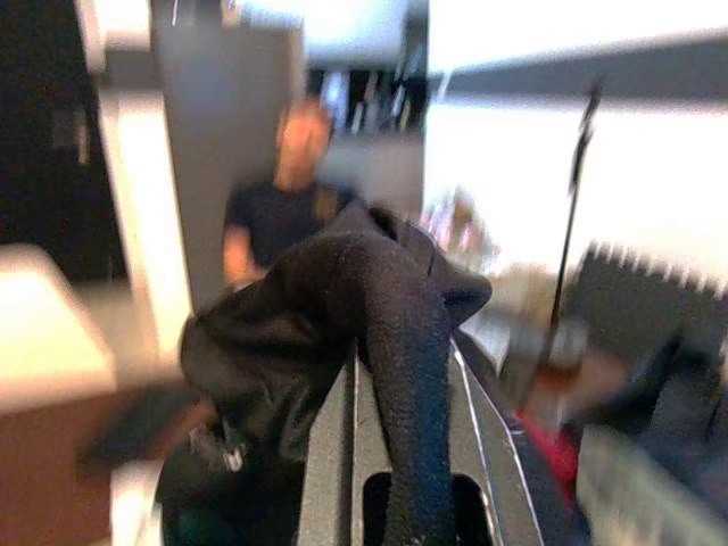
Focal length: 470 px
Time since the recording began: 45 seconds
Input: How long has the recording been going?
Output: 45 seconds
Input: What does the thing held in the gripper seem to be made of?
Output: Soft dark fabric
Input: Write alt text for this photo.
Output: A gripper holds up a dark cloth in a blurry room with a person standing in the background.
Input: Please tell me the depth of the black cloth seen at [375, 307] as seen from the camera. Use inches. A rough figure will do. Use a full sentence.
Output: The camera's distance to the black cloth seen at [375, 307] comes out to 3 in.
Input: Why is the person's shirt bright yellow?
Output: It isn't; the shirt is dark.
